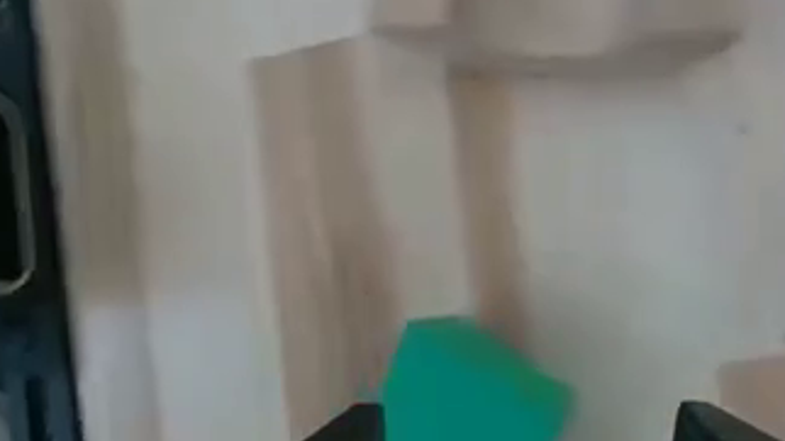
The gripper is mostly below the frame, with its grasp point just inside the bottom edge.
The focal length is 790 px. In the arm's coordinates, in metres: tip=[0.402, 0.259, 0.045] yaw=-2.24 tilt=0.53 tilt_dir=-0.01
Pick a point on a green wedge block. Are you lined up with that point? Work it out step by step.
Green wedge block: pixel (476, 408)
Going straight down, the gripper lands at: (559, 421)
Error right in the picture ≈ -0.012 m
Error up in the picture ≈ 0.002 m
Picture right, in the arm's axes = (cos(yaw), sin(yaw)) = (cos(-2.24), sin(-2.24)) = (-0.620, -0.784)
Picture up, in the arm's axes = (-sin(yaw), cos(yaw)) = (0.784, -0.620)
Move = error right × picture right + error up × picture up = -0.012 × (-0.620, -0.784) + 0.002 × (0.784, -0.620) = (0.009, 0.008) m
Target = tip + move = (0.402, 0.259) + (0.009, 0.008) = (0.411, 0.267) m
Length of the move = √(0.009² + 0.008²) = 0.012 m
Lined up (within 0.02 m)? 0.012 < 0.02, so yes
